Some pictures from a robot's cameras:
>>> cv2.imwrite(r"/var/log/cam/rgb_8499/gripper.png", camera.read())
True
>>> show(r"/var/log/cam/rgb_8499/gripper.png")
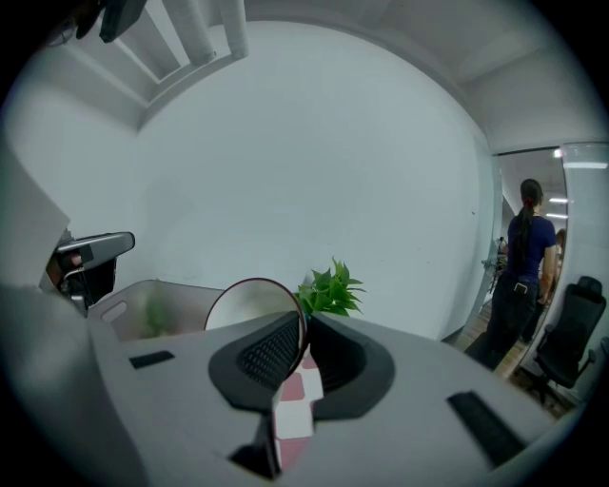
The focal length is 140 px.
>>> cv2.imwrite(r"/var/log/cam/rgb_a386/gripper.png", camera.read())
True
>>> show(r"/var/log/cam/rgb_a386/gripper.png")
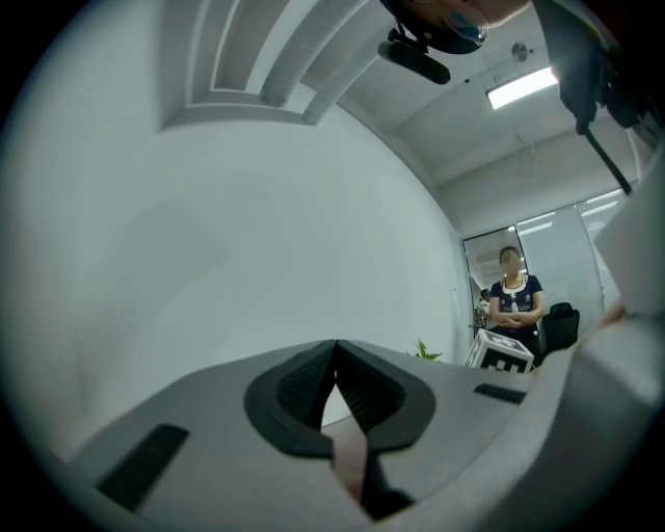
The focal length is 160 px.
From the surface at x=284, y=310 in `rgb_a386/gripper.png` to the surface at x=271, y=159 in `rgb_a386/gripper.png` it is 488 mm.
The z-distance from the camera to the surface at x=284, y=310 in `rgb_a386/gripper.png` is 393 mm.
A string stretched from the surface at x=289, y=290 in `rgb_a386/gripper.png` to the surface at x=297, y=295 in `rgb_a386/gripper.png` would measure 28 mm.
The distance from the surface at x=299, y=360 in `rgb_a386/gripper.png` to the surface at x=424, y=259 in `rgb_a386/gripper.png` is 1174 mm.
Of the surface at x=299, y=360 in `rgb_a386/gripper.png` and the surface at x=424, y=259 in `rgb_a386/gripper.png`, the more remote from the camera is the surface at x=424, y=259 in `rgb_a386/gripper.png`.
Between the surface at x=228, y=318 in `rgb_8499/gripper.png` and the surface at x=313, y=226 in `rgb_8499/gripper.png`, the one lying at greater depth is the surface at x=313, y=226 in `rgb_8499/gripper.png`.
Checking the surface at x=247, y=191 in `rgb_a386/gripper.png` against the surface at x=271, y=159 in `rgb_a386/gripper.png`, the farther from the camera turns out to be the surface at x=271, y=159 in `rgb_a386/gripper.png`.
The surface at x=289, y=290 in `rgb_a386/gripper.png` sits 414 mm from the camera.
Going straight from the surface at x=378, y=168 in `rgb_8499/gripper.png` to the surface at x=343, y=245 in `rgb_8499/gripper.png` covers 391 mm.
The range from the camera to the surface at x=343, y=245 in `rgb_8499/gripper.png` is 608 mm.
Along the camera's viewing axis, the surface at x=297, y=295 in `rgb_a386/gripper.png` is 425 mm out.
